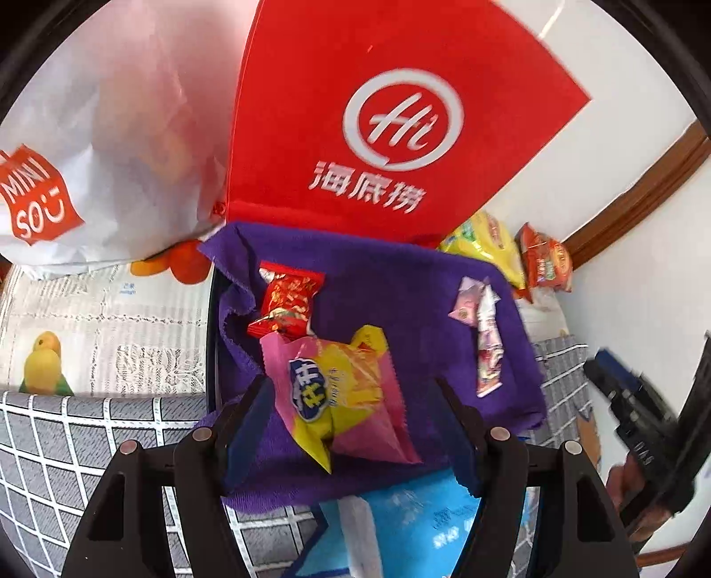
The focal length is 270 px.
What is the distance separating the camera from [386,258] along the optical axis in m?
0.272

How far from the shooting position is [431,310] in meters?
0.283

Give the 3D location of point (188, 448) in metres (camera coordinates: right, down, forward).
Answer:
(-0.048, 0.041, 0.063)

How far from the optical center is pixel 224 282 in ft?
0.613

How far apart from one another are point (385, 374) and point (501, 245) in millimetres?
299

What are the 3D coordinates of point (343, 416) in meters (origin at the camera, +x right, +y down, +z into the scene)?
(-0.004, 0.059, 0.142)

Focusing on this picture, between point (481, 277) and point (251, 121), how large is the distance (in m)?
0.302

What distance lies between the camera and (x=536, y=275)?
16.23 inches

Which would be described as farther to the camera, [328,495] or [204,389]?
[204,389]

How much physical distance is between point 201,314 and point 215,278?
0.039m

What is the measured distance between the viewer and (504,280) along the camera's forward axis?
321mm

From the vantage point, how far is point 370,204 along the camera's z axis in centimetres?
22.3

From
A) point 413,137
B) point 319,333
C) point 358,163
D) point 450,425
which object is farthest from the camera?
point 319,333

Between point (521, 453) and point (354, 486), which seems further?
point (354, 486)

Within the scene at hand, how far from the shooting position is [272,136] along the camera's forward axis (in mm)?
153

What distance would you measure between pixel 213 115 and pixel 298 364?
23.3 centimetres

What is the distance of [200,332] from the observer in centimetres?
19.3
